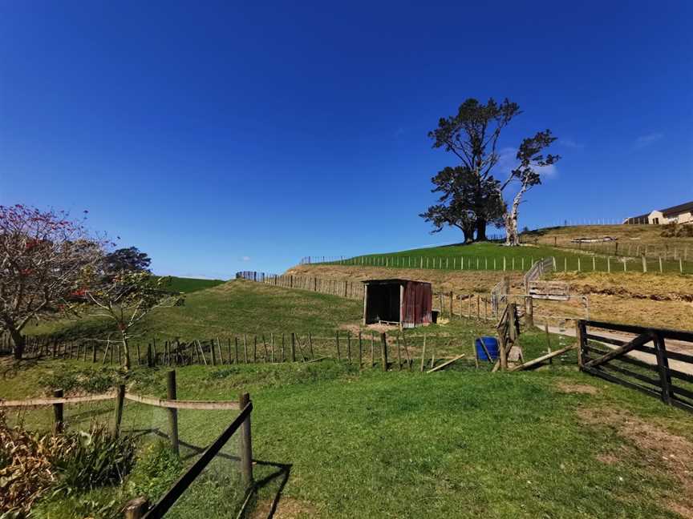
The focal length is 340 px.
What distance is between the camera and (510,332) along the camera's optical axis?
10.5 metres

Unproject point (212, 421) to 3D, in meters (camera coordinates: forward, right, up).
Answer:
(8.30, -3.29, -4.00)

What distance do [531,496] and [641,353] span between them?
11947mm

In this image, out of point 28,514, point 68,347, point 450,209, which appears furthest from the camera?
point 450,209

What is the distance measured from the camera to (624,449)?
4.98 metres

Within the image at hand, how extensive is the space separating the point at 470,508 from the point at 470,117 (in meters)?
64.2

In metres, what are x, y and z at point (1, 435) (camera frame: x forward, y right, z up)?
(5.18, -5.31, -2.71)

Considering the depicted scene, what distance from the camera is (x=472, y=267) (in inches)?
1660

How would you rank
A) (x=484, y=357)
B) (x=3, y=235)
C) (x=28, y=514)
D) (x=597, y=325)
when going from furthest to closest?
1. (x=3, y=235)
2. (x=484, y=357)
3. (x=597, y=325)
4. (x=28, y=514)

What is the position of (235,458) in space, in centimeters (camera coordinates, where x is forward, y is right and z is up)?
(473, -156, -280)

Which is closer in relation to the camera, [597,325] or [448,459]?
[448,459]

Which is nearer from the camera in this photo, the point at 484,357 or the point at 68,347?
the point at 484,357

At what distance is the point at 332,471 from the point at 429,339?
13.3m

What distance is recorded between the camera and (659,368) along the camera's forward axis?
22.2 feet

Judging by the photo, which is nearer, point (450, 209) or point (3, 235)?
point (3, 235)

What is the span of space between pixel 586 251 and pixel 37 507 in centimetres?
5416

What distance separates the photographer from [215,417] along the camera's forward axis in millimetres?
8711

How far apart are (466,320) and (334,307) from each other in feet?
38.6

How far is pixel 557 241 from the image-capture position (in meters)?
56.0

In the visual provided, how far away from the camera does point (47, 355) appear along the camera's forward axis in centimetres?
2020

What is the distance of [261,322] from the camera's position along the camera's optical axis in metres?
25.8

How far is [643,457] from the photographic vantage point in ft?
15.7

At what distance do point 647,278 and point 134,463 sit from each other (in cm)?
3012
